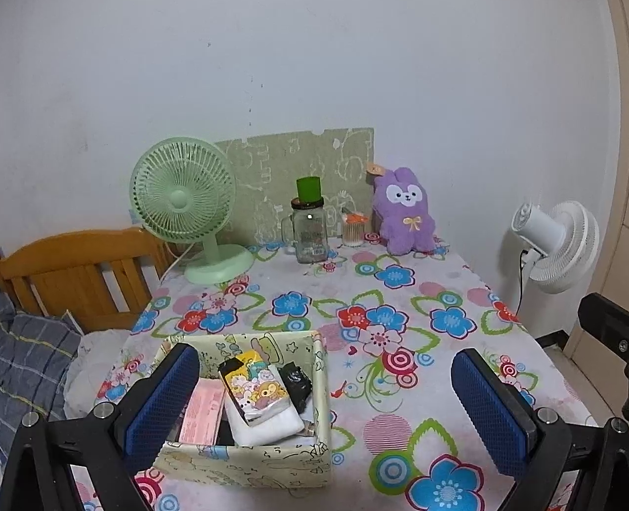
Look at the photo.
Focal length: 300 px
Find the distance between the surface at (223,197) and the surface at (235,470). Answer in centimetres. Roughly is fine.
46 cm
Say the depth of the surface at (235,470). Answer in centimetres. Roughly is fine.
22 cm
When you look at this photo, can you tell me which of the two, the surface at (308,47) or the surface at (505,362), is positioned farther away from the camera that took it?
the surface at (308,47)
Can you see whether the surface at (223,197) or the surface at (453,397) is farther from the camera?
the surface at (223,197)
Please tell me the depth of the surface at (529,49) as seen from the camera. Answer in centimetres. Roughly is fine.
59 cm
